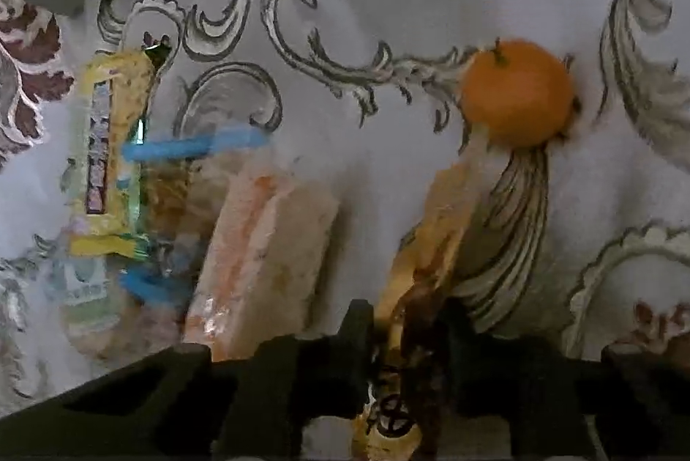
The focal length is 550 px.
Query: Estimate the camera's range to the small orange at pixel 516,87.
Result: about 165mm
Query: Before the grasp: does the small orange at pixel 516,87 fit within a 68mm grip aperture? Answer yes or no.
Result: yes
